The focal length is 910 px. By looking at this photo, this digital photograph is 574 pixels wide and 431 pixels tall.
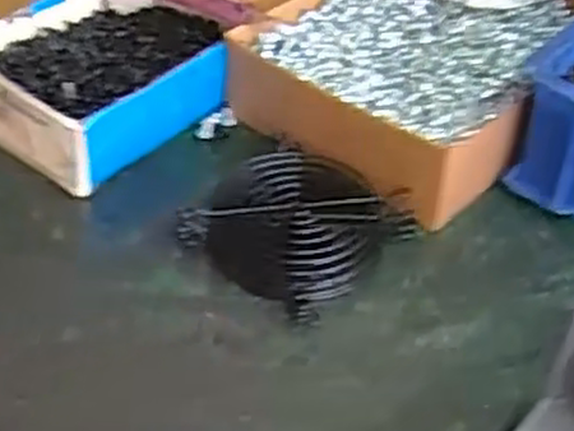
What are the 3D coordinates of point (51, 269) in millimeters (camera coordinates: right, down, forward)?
(-116, 27, 460)

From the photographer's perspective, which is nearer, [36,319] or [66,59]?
[36,319]

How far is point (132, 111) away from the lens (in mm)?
498

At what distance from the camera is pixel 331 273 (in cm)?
45.8

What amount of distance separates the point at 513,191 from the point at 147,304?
0.706 feet

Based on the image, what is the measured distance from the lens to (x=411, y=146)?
1.543 ft

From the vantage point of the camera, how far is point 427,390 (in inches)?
16.31

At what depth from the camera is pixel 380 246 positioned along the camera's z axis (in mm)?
475

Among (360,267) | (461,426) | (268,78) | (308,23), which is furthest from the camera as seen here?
(308,23)

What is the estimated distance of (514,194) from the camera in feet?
1.69

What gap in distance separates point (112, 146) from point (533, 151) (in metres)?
0.23

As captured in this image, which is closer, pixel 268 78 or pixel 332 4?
pixel 268 78

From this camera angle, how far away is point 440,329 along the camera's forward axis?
1.449 ft

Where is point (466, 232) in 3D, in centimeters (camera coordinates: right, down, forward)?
(9.8, 0.9, 49.6)

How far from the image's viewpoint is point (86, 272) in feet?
1.51

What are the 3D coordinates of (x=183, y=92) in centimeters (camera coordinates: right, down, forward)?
(-6.0, -7.1, 52.5)

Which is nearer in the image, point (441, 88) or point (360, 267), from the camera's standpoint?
point (360, 267)

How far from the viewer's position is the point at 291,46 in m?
0.55

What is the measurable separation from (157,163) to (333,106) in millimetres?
110

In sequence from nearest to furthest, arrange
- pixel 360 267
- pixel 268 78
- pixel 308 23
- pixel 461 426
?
pixel 461 426 < pixel 360 267 < pixel 268 78 < pixel 308 23

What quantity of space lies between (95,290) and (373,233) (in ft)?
0.47

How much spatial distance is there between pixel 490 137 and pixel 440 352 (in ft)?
0.41

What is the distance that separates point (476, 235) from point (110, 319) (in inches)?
7.78
